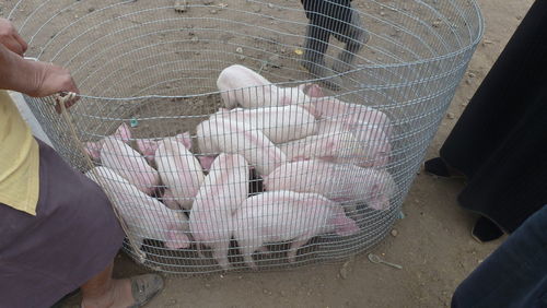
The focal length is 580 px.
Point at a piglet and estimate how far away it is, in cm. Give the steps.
Location: (335, 182)
Edges: (264, 177), (395, 190)
Apparent size = √((395 - 264)² + (190 - 177)²) = 132 px
Physical size ≈ 46.0 cm
Distance = focal length · physical size / apparent size = 580 · 46.0 / 132 = 202.1 cm
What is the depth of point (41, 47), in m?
2.912
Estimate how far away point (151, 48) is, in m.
2.939
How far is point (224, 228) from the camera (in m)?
2.044
